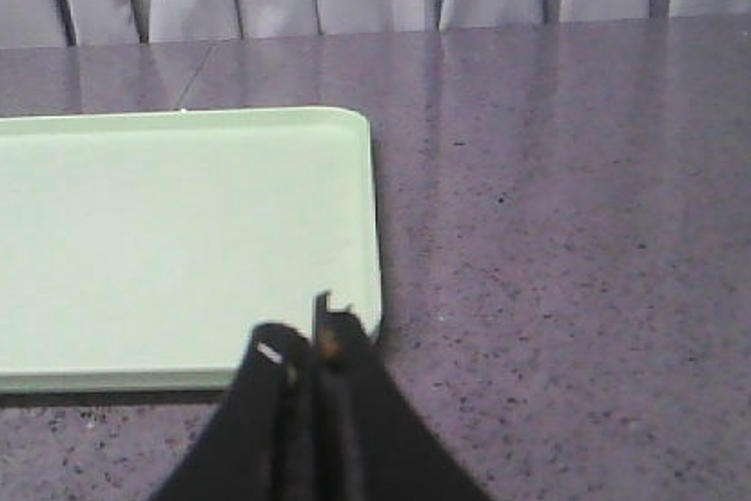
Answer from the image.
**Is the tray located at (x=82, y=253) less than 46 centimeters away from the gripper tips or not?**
yep

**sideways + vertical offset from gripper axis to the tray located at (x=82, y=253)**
left by 9.6 centimeters, then down by 11.1 centimeters

